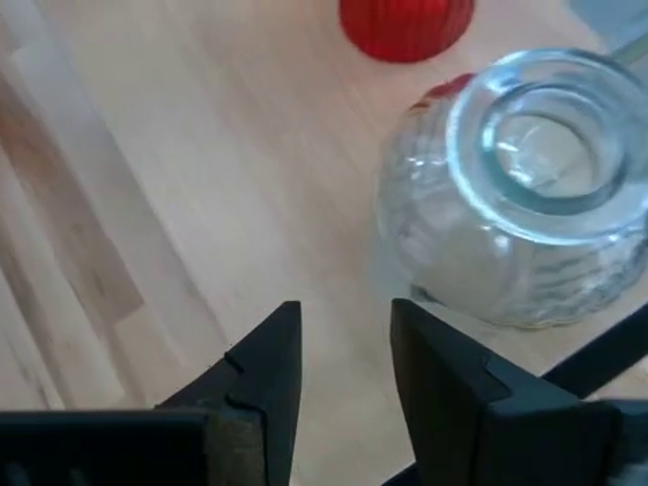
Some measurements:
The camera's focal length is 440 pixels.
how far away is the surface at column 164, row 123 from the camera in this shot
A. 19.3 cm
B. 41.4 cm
A.
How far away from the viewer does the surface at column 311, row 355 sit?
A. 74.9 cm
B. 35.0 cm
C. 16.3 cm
C.
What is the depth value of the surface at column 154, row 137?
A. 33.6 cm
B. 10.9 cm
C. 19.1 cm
C.
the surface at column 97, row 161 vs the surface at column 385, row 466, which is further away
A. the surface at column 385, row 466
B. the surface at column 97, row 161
B.
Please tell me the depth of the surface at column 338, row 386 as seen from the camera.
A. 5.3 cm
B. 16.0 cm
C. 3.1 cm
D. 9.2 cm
B.
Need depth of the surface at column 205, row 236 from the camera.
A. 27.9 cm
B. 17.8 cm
B.
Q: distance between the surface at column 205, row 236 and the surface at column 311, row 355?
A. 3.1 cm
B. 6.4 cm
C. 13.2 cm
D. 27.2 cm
B.
